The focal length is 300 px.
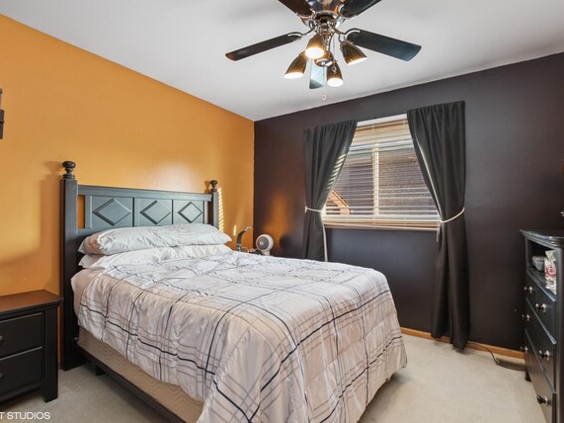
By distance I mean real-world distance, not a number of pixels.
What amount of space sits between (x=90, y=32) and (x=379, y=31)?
2.21m

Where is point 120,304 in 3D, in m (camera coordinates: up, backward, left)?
(-0.57, -1.84, 0.99)

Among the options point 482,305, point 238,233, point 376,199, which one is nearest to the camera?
point 482,305

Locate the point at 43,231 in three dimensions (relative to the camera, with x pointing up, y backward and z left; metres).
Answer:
(-0.16, -2.35, 1.86)

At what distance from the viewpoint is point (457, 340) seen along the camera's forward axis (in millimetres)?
2688

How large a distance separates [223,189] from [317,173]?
1249 millimetres

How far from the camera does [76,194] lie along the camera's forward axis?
2440mm

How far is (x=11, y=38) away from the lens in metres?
2.19

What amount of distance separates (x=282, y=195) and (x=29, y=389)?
3062 millimetres

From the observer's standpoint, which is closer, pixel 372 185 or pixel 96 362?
pixel 96 362

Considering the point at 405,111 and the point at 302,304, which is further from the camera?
the point at 405,111

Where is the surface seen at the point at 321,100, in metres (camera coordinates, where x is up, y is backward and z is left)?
(1.36, -3.64, -0.49)

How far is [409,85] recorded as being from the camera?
3.13m

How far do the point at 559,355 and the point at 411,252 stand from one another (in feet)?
5.49

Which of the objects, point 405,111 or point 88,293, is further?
point 405,111

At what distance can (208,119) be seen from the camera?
3.72 metres

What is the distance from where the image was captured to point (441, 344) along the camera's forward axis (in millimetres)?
2861

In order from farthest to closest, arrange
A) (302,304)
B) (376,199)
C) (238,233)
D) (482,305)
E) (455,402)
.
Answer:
(238,233), (376,199), (482,305), (455,402), (302,304)

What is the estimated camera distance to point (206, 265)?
7.95 feet

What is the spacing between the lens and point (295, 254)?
158 inches

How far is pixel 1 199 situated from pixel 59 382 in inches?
54.8

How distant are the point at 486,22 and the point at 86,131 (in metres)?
3.25

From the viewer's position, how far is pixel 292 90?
11.0 feet
